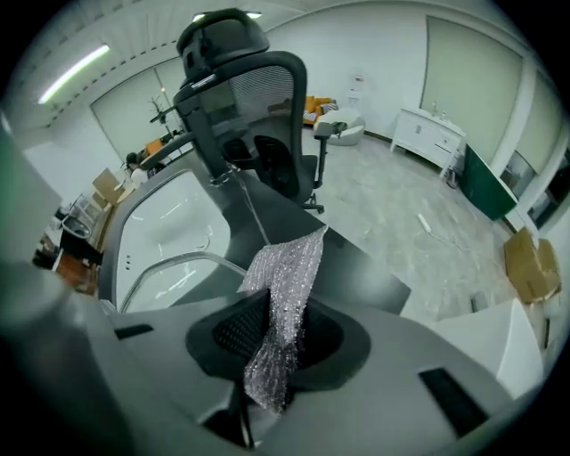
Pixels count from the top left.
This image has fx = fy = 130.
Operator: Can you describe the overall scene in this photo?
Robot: A wide fisheye view shows a bright room with pale walls, a light floor and a black mesh office chair beside a dark surface. A sparkly, silvery piece of cloth hangs at the gripper in the foreground. A white cabinet and a cardboard box are among the things further back.
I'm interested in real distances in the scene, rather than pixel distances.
Operator: Report the point-to-point distance between point (196, 140) and point (362, 123). Roughly is fine.
Robot: 267 centimetres.
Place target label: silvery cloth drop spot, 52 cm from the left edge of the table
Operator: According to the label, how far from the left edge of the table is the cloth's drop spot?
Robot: The drop spot is 52 cm from the left edge of the table.
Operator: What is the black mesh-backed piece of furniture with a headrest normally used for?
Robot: Sitting on
Operator: The silvery scrub cloth near (282, 302) is how far from the camera? Roughly is fine.
Robot: 8 centimetres.
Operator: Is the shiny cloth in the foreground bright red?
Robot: No, it's silvery.
